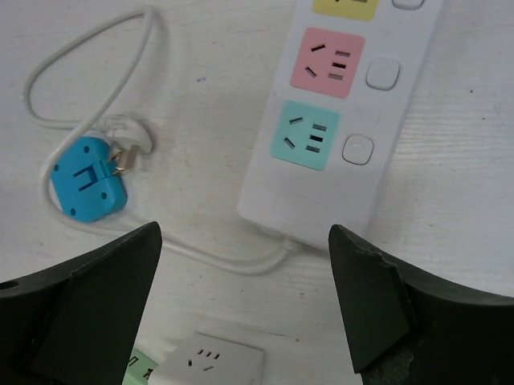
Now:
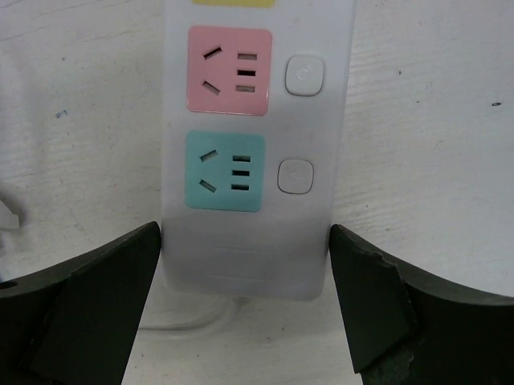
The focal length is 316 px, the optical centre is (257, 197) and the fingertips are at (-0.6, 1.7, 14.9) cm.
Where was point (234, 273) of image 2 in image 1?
[291, 215]
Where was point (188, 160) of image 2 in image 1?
[280, 121]
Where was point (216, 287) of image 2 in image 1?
[274, 222]
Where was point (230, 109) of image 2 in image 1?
[320, 90]
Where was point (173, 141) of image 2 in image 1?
[273, 105]
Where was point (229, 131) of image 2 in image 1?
[315, 105]
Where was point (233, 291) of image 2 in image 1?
[287, 229]
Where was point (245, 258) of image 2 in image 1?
[302, 205]
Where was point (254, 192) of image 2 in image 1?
[322, 155]
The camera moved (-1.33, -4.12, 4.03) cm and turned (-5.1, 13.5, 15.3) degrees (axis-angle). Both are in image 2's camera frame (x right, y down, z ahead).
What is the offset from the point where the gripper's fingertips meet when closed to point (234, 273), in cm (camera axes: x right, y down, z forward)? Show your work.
Match in image 1: (291, 215)
Lens distortion: small
With the camera's turn undone = (291, 215) rotated by (5.1, -13.5, -15.3) degrees = (217, 187)
Shift in y = 187 - 273 = -86 px
Pixels from centre = 187 - 197 = -10 px
Depth = (focal length · move down - pixels from centre · move ahead) / shift = (316 · (-4.12) - (-10) · 4.03) / (-86) = (-1301.92 - (-40.3)) / (-86) = -1261.62 / (-86) = 14.7 cm
Right of the camera = (x - centre x) · depth / focal length = (234 - 257) · 14.7 / 316 = -1.1 cm
Down from the camera = (y - centre y) · depth / focal length = (273 - 197) · 14.7 / 316 = 3.5 cm
From the fingertips = (right, down, depth) - fingertips = (-1.1, 3.5, 14.7) - (-0.6, 1.7, 14.9) = (-0.5, 1.8, -0.2) cm
Between the fingers? maybe
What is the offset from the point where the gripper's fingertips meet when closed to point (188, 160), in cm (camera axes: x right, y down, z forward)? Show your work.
Match in image 1: (280, 121)
Lens distortion: small
With the camera's turn undone = (280, 121) rotated by (5.1, -13.5, -15.3) degrees = (180, 96)
Shift in y = 96 - 160 = -64 px
Pixels from centre = 96 - 197 = -101 px
Depth = (focal length · move down - pixels from centre · move ahead) / shift = (316 · (-4.12) - (-101) · 4.03) / (-64) = (-1301.92 - (-407.03)) / (-64) = -894.89 / (-64) = 14.0 cm
Right of the camera = (x - centre x) · depth / focal length = (188 - 257) · 14.0 / 316 = -3.1 cm
Down from the camera = (y - centre y) · depth / focal length = (160 - 197) · 14.0 / 316 = -1.6 cm
From the fingertips = (right, down, depth) - fingertips = (-3.1, -1.6, 14.0) - (-0.6, 1.7, 14.9) = (-2.5, -3.3, -0.9) cm
Between the fingers? no
